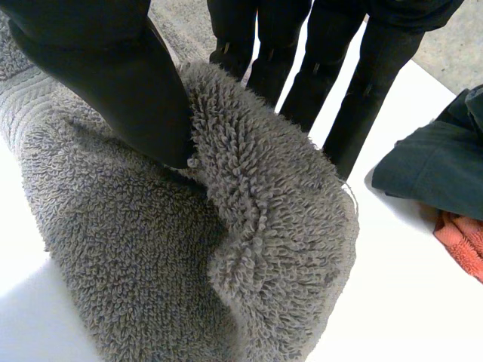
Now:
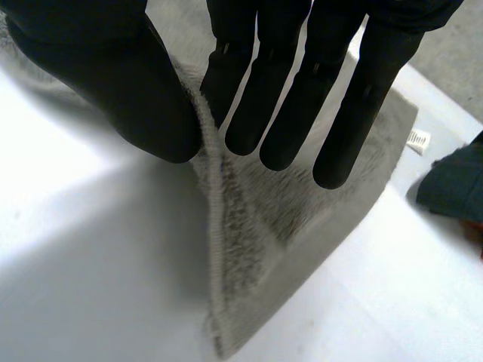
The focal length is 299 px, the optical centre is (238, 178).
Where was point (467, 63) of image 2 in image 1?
[440, 34]
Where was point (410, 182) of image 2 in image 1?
[370, 165]
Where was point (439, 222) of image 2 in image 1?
[395, 203]
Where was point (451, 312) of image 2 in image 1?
[397, 287]
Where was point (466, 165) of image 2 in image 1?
[417, 148]
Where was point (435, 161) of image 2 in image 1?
[397, 141]
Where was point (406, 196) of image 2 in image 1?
[364, 180]
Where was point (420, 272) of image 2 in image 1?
[371, 253]
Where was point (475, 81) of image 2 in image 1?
[447, 52]
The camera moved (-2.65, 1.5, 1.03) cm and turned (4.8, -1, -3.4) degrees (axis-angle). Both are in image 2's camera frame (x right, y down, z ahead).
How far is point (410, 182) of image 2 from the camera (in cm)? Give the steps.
In image 1: (370, 165)
Lens distortion: small
Without the rotation = (370, 165) rotated by (-4.8, 1, 3.4) degrees = (376, 198)
Parallax in x = 376 - 410 = -34 px
Pixels from centre = 376 - 238 = 138 px
Depth = (focal length * move right - pixels from centre * move ahead) / parallax = (299 * (-2.65) - 138 * 1.03) / (-34) = (-792.35 - 142.14) / (-34) = -934.49 / (-34) = 27.5 cm
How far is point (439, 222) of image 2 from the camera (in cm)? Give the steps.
In image 1: (395, 203)
Lens distortion: small
Without the rotation = (395, 203) rotated by (-4.8, 1, 3.4) degrees = (401, 238)
Parallax in x = 401 - 439 = -38 px
Pixels from centre = 401 - 238 = 163 px
Depth = (focal length * move right - pixels from centre * move ahead) / parallax = (299 * (-2.65) - 163 * 1.03) / (-38) = (-792.35 - 167.89) / (-38) = -960.24 / (-38) = 25.3 cm
